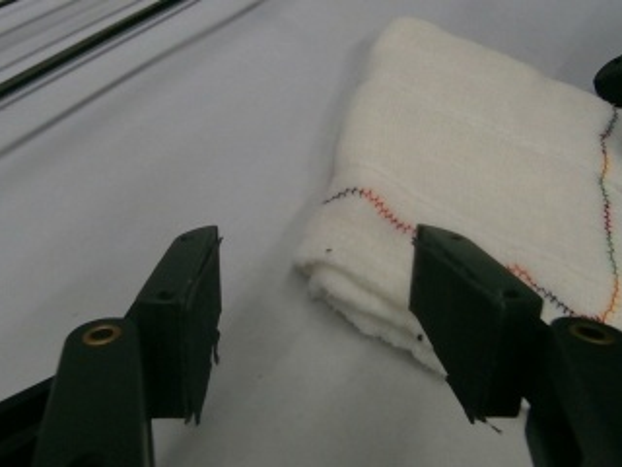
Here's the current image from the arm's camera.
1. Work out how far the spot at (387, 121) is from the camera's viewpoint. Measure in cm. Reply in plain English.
From the lens, the spot at (387, 121) is about 17.1 centimetres away.
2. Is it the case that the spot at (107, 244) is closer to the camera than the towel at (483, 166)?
Yes
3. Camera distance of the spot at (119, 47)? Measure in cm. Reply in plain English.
The spot at (119, 47) sits 18.3 centimetres from the camera.
